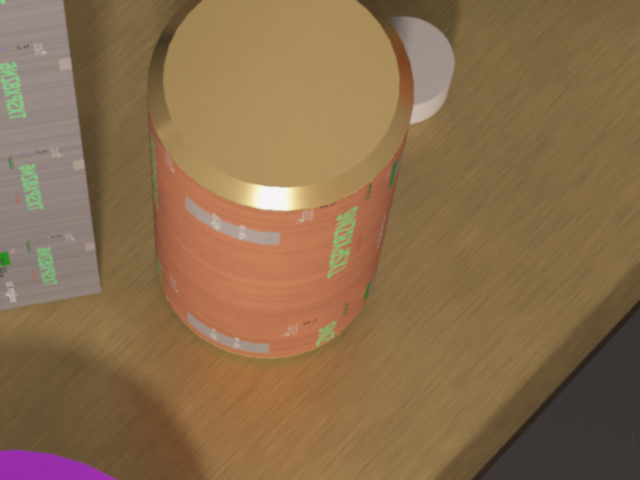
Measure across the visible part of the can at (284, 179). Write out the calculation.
Physical span ≈ 6.4 cm
Edge pixels: (152, 179), (397, 179)
Apparent span = 397 − 152 = 245 px
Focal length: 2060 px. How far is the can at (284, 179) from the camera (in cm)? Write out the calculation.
Distance from the camera = focal length × physical span / apparent span = 2060 × 6.4 / 245 = 53.8 cm
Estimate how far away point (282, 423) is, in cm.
59.8
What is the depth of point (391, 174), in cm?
51.6
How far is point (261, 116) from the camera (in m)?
0.50
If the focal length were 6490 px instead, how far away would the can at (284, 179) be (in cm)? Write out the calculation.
Distance from the camera = focal length × physical span / apparent span = 6490 × 6.4 / 245 = 169.5 cm
